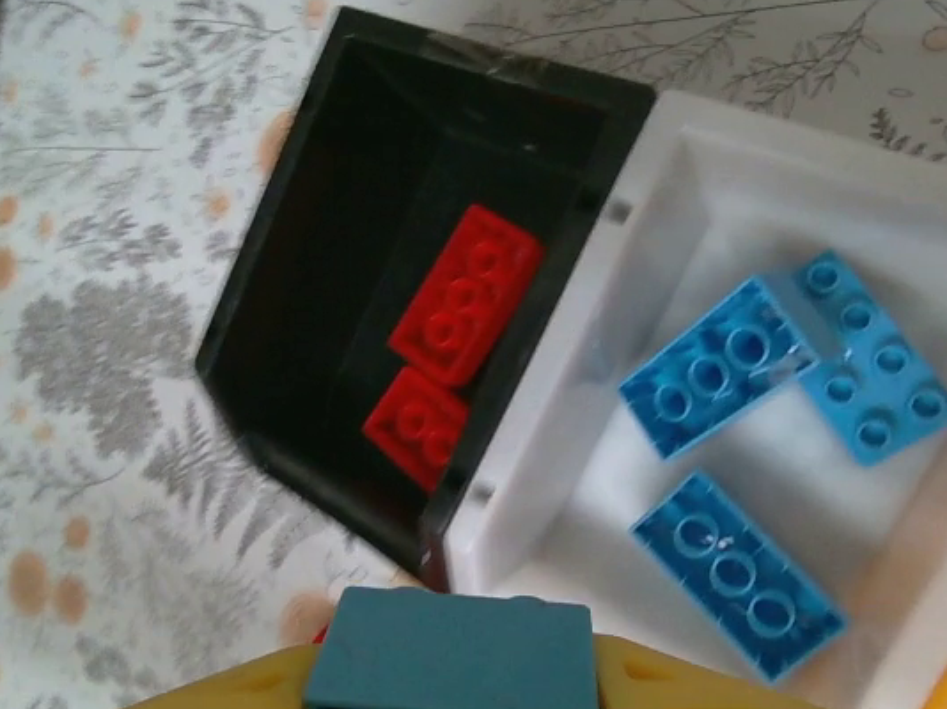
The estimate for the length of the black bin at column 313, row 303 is 18 cm.
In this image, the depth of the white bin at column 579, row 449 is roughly 25 cm.
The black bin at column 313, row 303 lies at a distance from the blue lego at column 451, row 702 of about 23 cm.
